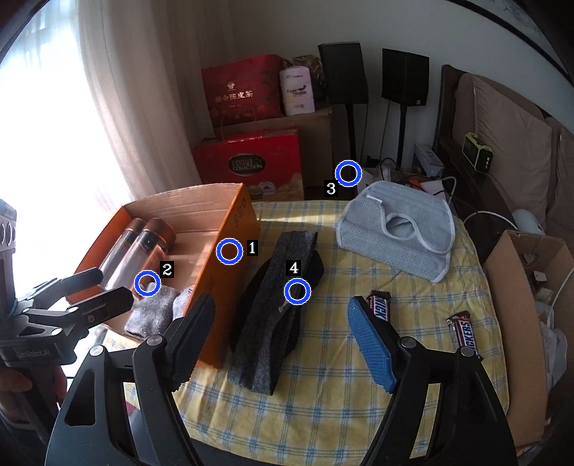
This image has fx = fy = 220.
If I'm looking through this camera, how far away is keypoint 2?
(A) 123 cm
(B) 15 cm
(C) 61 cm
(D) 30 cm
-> D
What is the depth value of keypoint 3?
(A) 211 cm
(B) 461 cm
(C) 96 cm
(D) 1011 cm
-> C
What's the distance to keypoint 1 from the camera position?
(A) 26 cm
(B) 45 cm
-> A
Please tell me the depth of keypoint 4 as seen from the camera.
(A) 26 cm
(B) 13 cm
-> A
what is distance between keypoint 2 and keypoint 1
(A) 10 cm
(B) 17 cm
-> B
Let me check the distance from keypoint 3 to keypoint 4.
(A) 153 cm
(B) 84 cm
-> B
